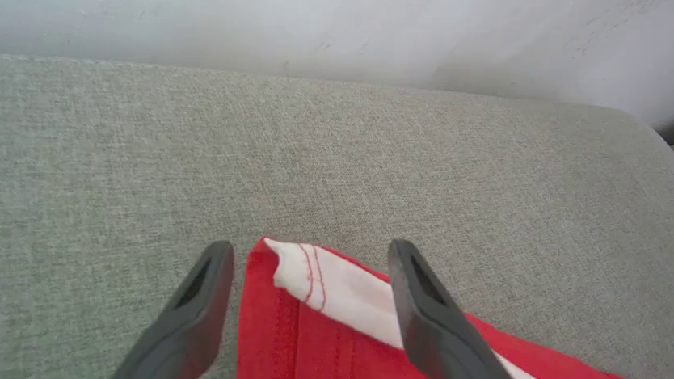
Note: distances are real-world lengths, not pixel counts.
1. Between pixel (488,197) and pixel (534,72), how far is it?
30.2 centimeters
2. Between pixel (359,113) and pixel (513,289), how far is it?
12.6 centimeters
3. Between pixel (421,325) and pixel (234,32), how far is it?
26.6 centimeters
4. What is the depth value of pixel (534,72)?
46.6 centimeters
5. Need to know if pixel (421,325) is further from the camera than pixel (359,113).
No
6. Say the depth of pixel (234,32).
28.6 centimeters
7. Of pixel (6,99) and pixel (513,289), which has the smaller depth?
Pixel (6,99)
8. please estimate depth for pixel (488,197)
23.9 centimeters
